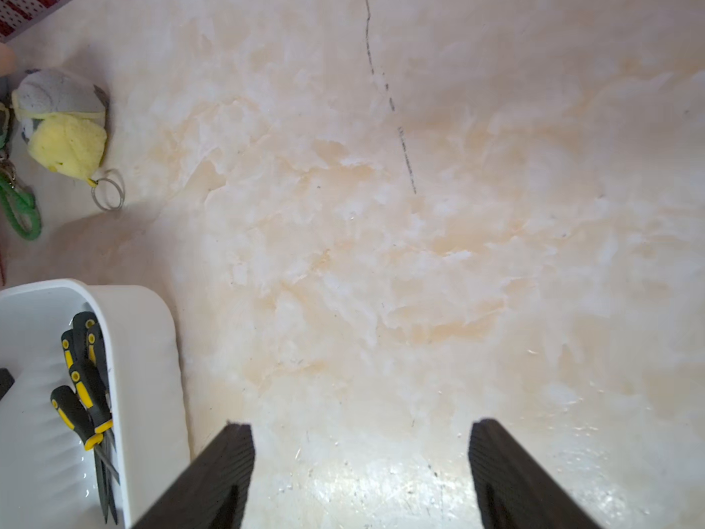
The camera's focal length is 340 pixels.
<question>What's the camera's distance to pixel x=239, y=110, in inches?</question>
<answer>It's 10.5 inches away.</answer>
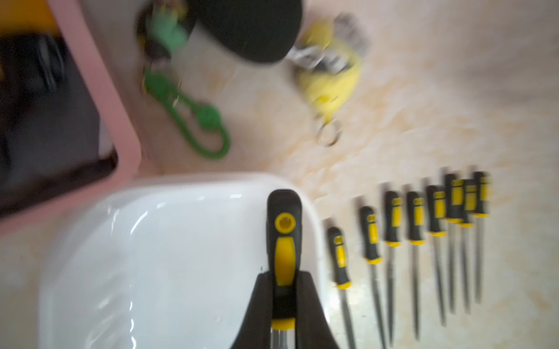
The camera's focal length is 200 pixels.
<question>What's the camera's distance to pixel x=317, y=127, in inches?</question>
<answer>It's 8.8 inches away.</answer>
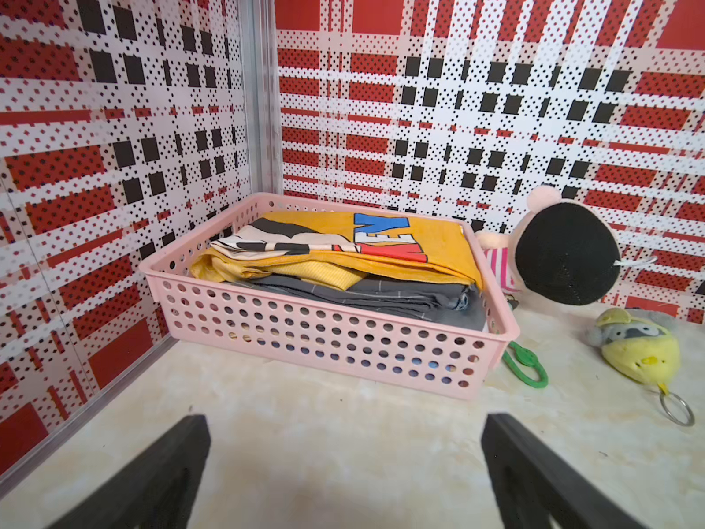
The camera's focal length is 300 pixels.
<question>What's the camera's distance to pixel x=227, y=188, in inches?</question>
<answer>It's 17.7 inches away.</answer>
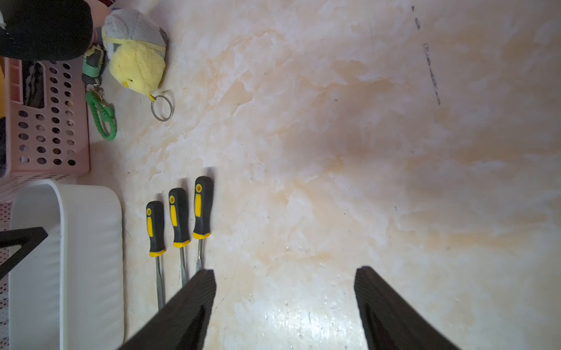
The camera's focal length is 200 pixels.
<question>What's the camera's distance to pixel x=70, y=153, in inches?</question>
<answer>It's 11.9 inches away.</answer>
